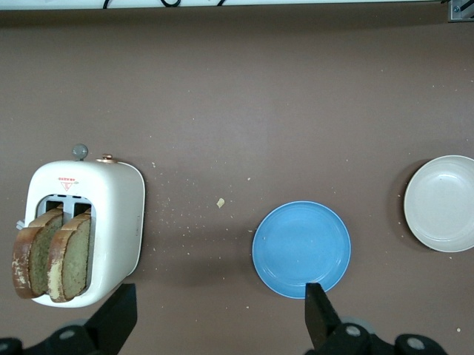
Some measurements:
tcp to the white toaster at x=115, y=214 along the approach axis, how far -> ~0.28 meters.
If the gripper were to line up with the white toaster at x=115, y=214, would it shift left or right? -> Left.
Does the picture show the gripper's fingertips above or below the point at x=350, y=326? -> Above.
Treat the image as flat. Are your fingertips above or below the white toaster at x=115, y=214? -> Below.
